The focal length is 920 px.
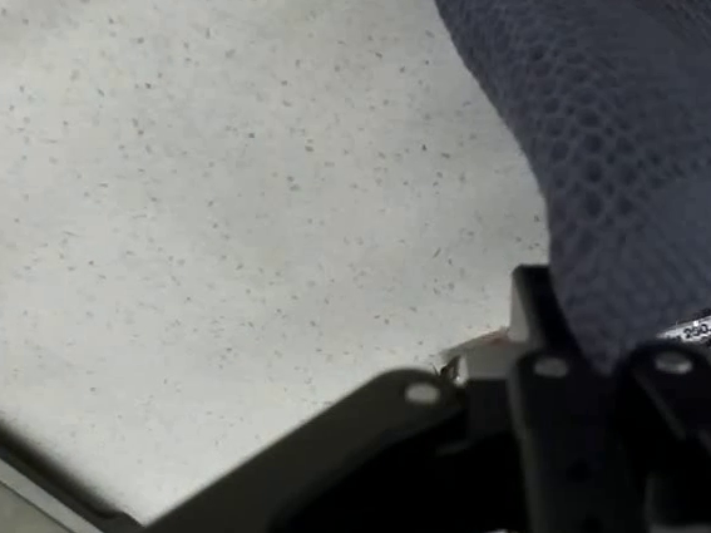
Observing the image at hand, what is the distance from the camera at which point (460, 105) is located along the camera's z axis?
12.12 inches

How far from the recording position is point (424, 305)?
1.234 ft

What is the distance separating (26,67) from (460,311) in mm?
189

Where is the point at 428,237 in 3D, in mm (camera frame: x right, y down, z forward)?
(28, -11, 351)

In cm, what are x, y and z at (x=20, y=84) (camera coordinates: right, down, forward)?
(-11.9, -6.5, 32.9)

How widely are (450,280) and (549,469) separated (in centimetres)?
26.9

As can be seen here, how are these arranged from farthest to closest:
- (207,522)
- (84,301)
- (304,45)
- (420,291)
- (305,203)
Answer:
(84,301) > (420,291) > (305,203) > (304,45) > (207,522)

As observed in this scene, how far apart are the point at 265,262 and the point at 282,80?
88 mm

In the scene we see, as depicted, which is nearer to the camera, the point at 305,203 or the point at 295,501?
the point at 295,501

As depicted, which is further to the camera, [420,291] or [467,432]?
[420,291]

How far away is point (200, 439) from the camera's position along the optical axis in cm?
46.3

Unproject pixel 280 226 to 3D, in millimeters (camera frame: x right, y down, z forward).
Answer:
(-29, -16, 358)

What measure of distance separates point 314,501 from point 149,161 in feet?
0.86

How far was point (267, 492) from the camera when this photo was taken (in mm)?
102

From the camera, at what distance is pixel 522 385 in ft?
0.38

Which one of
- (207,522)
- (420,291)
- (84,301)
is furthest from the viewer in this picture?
(84,301)

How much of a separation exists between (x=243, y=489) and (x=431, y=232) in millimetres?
253

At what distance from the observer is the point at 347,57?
30.1 centimetres

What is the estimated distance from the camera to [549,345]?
0.430 ft

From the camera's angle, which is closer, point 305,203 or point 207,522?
point 207,522

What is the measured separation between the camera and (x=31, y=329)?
422mm

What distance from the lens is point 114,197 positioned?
36.0cm

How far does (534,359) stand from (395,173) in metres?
0.21
